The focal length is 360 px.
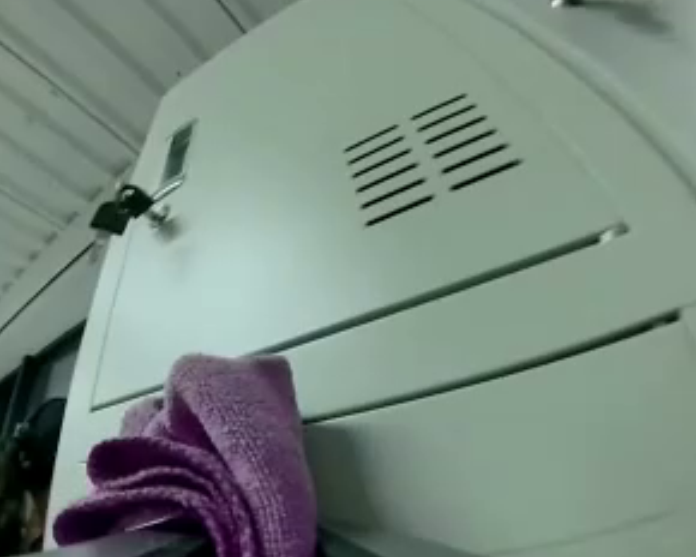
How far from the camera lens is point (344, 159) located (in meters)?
0.188

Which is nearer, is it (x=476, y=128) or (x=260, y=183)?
(x=476, y=128)

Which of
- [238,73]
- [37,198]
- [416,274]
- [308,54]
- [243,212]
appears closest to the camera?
[416,274]

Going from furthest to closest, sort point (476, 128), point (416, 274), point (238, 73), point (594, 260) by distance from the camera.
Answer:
point (238, 73) → point (476, 128) → point (416, 274) → point (594, 260)

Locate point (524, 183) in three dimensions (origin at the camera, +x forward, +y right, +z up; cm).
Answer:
(13.6, 6.7, 3.7)

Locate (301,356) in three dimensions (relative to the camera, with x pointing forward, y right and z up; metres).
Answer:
(0.135, -0.017, -0.030)

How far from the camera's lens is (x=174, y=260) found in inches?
8.24

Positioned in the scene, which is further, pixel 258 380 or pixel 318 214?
pixel 318 214

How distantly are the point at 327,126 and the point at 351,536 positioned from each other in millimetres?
205

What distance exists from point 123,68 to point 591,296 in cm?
181.0

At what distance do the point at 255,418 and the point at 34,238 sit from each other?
258.4 cm

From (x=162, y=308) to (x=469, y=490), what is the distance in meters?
0.177

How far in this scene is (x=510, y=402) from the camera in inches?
3.90

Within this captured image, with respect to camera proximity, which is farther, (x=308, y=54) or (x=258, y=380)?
(x=308, y=54)

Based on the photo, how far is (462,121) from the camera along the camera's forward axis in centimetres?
16.8

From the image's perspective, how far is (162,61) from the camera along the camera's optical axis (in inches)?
52.36

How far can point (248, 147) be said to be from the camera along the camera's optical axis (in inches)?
9.51

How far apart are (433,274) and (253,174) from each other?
0.140m

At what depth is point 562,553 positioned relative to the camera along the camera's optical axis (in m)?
0.072

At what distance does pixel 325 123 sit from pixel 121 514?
0.711 feet

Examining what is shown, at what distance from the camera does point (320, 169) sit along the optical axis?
0.192 meters

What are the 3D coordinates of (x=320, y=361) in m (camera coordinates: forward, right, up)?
(0.130, -0.010, -0.030)

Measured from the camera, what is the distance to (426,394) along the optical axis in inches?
4.35
